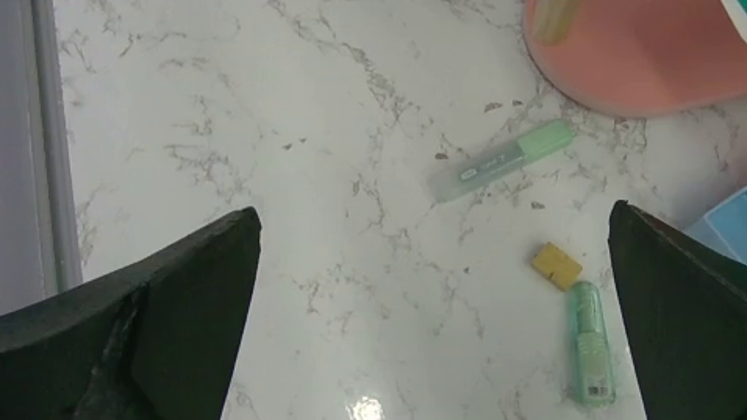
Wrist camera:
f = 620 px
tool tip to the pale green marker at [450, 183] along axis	8 in
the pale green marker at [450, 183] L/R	right
